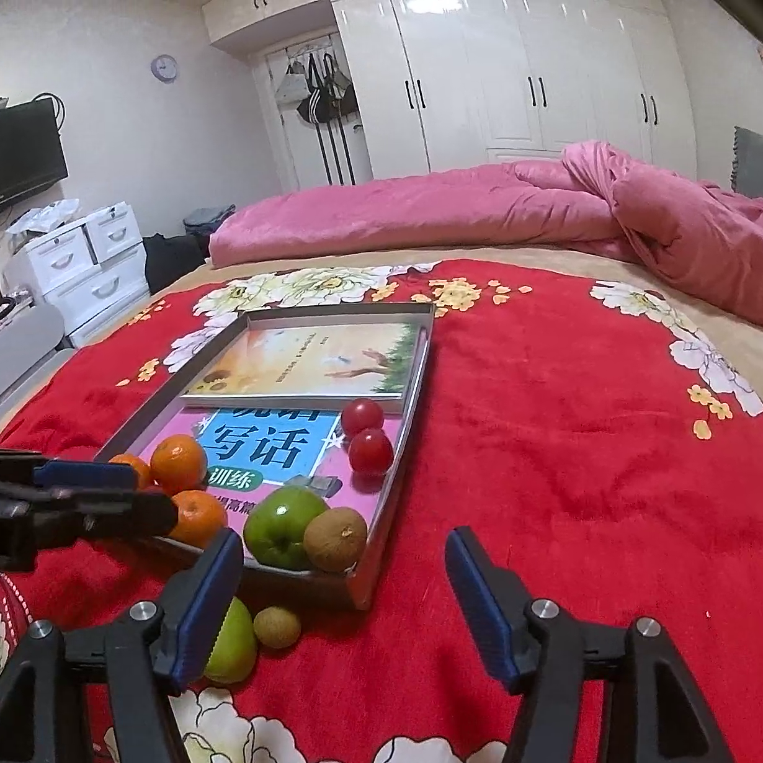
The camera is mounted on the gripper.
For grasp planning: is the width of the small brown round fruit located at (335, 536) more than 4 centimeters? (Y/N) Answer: N
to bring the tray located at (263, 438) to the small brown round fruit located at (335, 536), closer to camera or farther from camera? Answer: closer
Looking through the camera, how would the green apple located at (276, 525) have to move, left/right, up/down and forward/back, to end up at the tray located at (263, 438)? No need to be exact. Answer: left: 3 centimeters, then up: 4 centimeters, then forward: 12 centimeters
